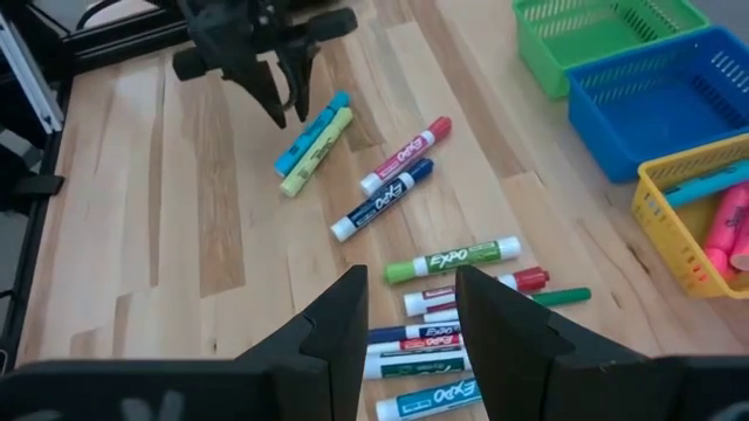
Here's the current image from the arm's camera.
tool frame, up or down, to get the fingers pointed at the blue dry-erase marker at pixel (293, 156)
down
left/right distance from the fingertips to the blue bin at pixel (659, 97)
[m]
right by 0.282 meters
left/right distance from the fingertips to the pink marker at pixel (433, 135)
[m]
right by 0.048 meters
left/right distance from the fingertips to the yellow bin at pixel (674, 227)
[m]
right by 0.212 meters
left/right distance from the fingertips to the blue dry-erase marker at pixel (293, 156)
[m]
left by 0.100 meters
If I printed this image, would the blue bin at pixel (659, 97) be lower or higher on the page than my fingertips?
higher
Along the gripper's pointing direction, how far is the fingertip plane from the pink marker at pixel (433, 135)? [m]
about 0.303 meters
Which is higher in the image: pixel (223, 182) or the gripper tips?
pixel (223, 182)
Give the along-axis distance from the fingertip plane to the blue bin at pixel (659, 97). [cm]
about 31.1 centimeters
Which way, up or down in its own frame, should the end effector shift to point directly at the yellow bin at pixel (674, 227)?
down
